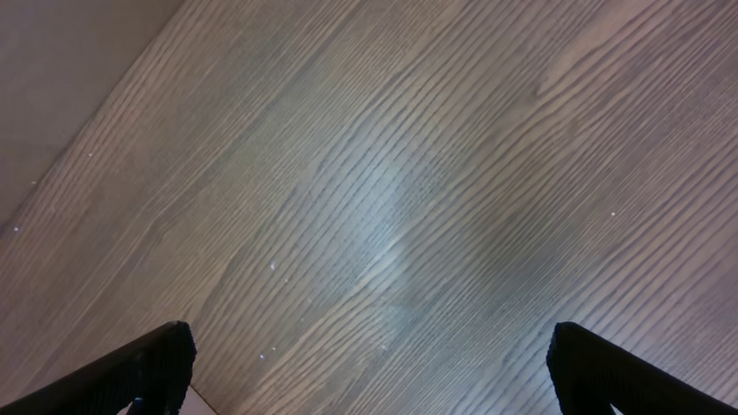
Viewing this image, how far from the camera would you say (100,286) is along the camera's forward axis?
45.8 centimetres

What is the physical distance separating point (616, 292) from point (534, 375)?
0.117 metres

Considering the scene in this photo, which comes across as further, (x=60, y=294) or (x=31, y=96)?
(x=60, y=294)

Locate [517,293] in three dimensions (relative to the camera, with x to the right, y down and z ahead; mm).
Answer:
(155, 90, 383)

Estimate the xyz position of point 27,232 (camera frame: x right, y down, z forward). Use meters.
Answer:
(-0.434, 0.034, 0.475)

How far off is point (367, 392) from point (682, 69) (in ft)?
1.496

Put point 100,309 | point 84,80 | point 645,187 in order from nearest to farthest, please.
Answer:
point 645,187 → point 84,80 → point 100,309

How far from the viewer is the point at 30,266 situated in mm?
474

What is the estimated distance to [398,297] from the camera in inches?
15.81

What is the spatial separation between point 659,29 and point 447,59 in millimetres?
203

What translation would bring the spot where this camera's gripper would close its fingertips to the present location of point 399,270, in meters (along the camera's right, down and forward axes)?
(0.036, 0.034, 0.306)

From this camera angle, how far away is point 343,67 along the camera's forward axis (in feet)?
1.349

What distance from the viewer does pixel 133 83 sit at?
0.452 meters

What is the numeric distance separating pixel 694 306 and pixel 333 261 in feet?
1.176

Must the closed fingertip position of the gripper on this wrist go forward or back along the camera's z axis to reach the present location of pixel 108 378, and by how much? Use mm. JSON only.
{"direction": "back", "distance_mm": 28}

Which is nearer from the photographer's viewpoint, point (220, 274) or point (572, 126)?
point (572, 126)

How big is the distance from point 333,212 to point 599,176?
0.274 meters

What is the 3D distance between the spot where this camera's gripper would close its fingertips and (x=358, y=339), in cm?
33.3

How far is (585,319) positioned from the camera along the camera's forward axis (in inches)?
14.66

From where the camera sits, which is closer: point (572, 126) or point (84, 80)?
point (572, 126)

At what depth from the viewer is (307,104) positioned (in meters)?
0.418

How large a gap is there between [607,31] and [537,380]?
0.359m

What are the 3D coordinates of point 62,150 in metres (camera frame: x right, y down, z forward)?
(-0.379, -0.070, 0.464)

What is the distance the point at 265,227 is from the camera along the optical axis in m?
0.425

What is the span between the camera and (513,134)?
0.383m

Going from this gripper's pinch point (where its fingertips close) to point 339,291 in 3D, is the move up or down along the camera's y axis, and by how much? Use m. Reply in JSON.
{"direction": "down", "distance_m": 0.059}

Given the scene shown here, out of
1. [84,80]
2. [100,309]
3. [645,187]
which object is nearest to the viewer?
[645,187]
